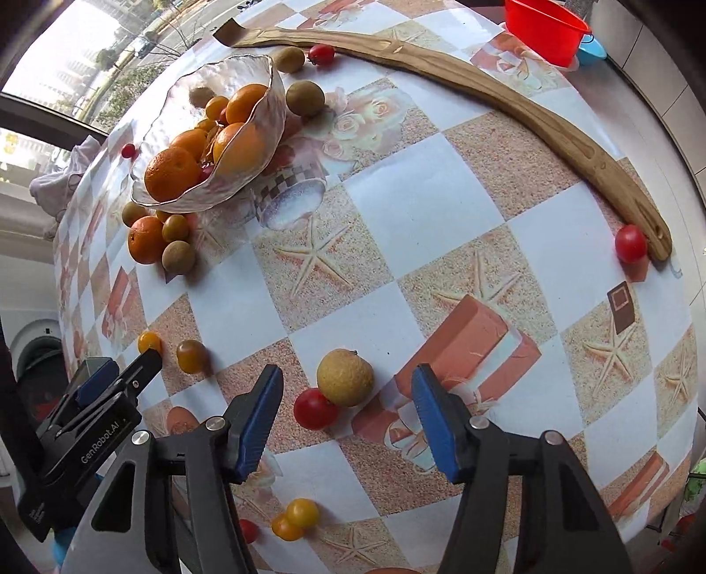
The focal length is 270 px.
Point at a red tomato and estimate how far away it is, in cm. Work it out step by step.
Pixel: (314, 411)
Edge pixels: (297, 396), (329, 425)
Apparent span = sqrt((329 - 297)^2 + (425 - 396)^2) = 43 px
Physical span: about 2.1 cm
Distance = focal length * physical span / apparent span = 270 * 2.1 / 43 = 13.2 cm
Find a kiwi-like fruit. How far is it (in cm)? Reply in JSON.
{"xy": [305, 98], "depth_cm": 13.4}
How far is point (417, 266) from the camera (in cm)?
13.0
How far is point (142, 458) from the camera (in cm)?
5.0
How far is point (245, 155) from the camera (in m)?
0.12
